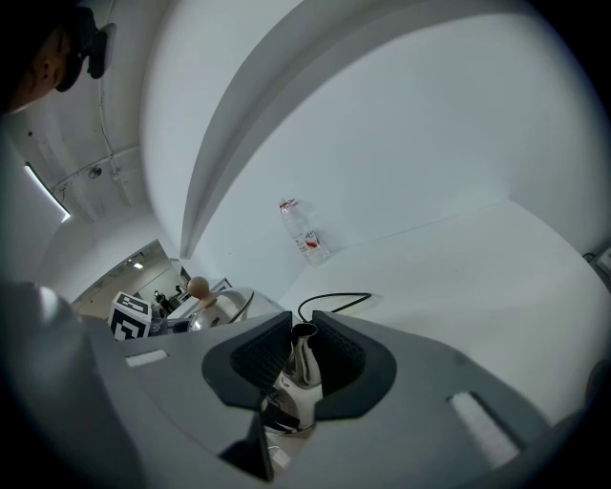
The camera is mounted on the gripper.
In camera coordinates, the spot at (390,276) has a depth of 321 mm.
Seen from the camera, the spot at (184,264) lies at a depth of 2716 mm.
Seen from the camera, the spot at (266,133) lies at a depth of 496 mm.
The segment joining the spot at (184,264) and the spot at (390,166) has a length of 3914 mm.
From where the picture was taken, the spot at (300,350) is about 93 mm away.
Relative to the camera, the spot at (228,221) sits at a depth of 946 mm.
